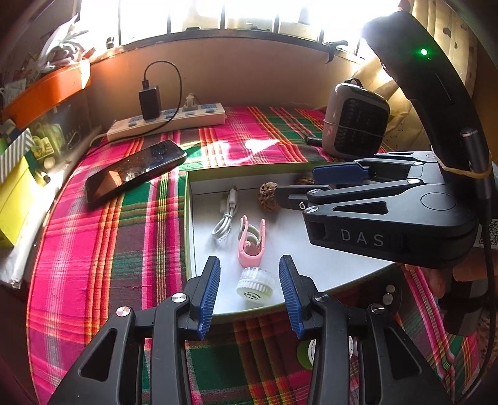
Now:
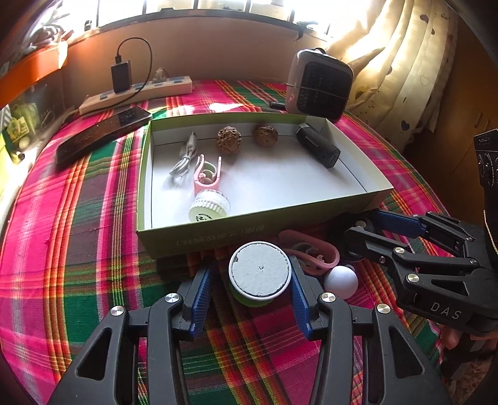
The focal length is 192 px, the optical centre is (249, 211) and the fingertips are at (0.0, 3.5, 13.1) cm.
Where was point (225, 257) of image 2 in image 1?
[268, 324]
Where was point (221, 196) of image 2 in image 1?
[268, 273]
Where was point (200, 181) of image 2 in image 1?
[246, 251]
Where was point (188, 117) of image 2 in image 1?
[227, 167]
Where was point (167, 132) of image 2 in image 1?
[205, 182]
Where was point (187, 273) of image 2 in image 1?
[233, 338]
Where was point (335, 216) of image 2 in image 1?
[368, 280]
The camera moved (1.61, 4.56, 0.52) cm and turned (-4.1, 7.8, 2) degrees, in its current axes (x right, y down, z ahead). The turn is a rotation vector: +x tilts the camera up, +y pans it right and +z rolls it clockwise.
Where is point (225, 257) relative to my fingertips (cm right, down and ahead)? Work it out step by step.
In image 1: (268, 324)
Lens distortion: too large to triangulate
Estimated depth: about 13.3 cm
Right of the camera = (x - centre x) * depth / focal length = (225 - 249) * 13.3 / 192 = -1.7 cm
Down from the camera = (y - centre y) * depth / focal length = (257 - 211) * 13.3 / 192 = 3.2 cm
From the fingertips = (right, down, depth) - fingertips = (-1.7, 3.2, 13.3) - (0.0, 3.5, 13.1) = (-1.7, -0.3, 0.2) cm
Would closing now pinch that exact spot? yes
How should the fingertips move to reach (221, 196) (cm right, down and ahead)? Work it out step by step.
In image 1: (268, 273)
Lens distortion: small
With the camera's turn undone = (268, 273) rotated by (4.1, -7.8, -2) degrees = (244, 258)
Disparity in y = 258 - 196 = 62 px
Pixels from centre = 258 - 211 = 47 px
Depth = (focal length * move down - pixels from centre * move ahead) / disparity = (192 * 4.56 - 47 * 0.52) / 62 = (875.52 - 24.44) / 62 = 851.08 / 62 = 13.7 cm
Right of the camera = (x - centre x) * depth / focal length = (221 - 249) * 13.7 / 192 = -2.0 cm
Down from the camera = (y - centre y) * depth / focal length = (196 - 211) * 13.7 / 192 = -1.1 cm
From the fingertips = (right, down, depth) - fingertips = (-2.0, -1.1, 13.7) - (0.0, 3.5, 13.1) = (-2.0, -4.6, 0.6) cm
Would closing now pinch that exact spot? no
